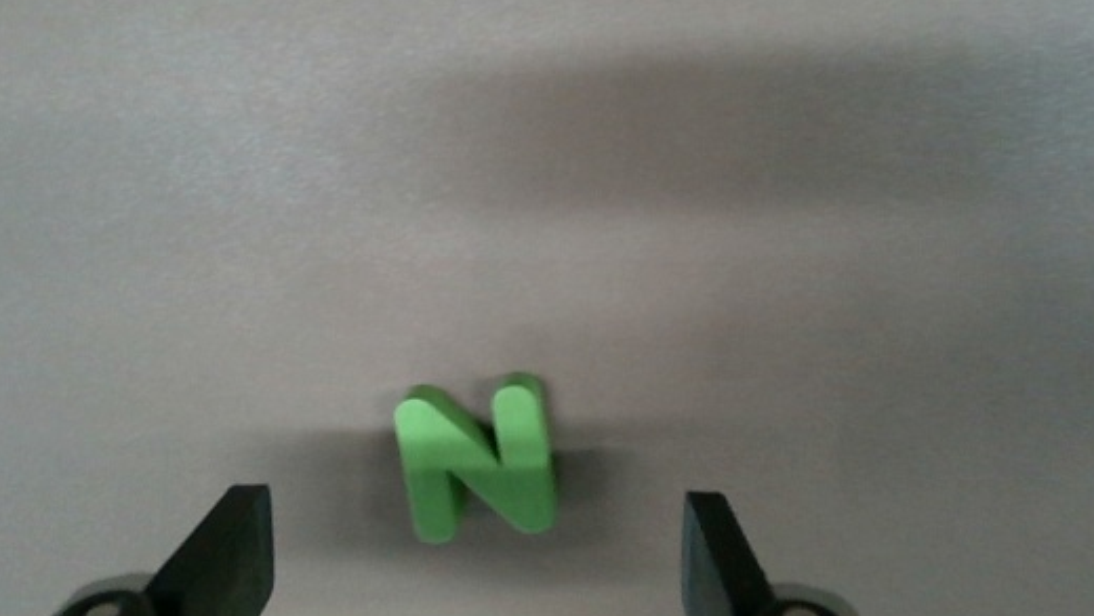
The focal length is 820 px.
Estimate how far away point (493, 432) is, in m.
0.17
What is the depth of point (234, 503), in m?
0.15
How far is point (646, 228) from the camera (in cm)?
16.4
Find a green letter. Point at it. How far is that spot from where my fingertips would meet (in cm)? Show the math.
Where the fingertips would meet: pixel (477, 540), depth ≈ 16.4 cm
Green letter: pixel (449, 459), depth ≈ 16.7 cm
Ahead = object depth - fingertip depth = 16.7 - 16.4 = 0.3 cm
Right of the fingertips ≈ -0.6 cm
Down from the fingertips ≈ -1.6 cm
Straight-line distance = sqrt(ahead^2 + right^2 + down^2) = sqrt(0.3^2 + (-0.6)^2 + (-1.6)^2) = 1.7 cm
